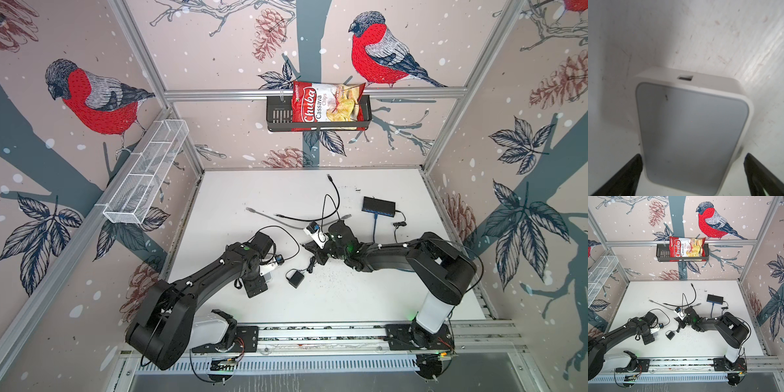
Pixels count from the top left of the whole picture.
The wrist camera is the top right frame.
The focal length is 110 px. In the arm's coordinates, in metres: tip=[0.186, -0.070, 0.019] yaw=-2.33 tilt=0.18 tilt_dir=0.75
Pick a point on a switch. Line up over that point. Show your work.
Switch: pixel (689, 135)
Going straight down, the gripper lands at: (691, 159)
Gap right in the image ≈ -0.001 m
Gap up in the image ≈ 0.033 m
Image right, in the arm's axes = (cos(yaw), sin(yaw)) = (cos(-2.33), sin(-2.33)) = (-0.688, -0.725)
Image up, in the arm's axes = (-sin(yaw), cos(yaw)) = (0.725, -0.688)
Move = gap right · image right + gap up · image up = -0.001 · (-0.688, -0.725) + 0.033 · (0.725, -0.688) = (0.025, -0.022) m
New position = tip + move = (0.186, -0.070) + (0.025, -0.022) = (0.211, -0.092) m
Distance to move = √(0.025² + (-0.022)²) = 0.033 m
Already lined up (within 0.02 m)? 0.033 ≥ 0.02, so no
